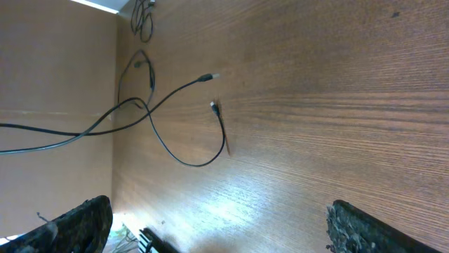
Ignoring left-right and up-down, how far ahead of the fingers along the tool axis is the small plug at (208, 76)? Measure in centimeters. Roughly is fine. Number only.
37
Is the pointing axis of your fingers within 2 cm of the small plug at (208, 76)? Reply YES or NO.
NO.
